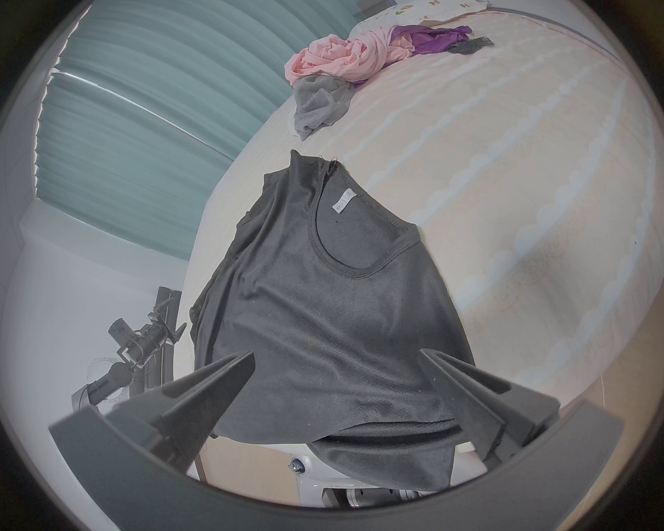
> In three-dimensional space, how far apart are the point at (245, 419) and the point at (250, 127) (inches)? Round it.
I'd say 67 inches.
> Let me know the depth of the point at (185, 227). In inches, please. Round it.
That's 67 inches.
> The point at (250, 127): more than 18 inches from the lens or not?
Yes.
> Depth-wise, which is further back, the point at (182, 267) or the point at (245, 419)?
The farther one is the point at (182, 267).
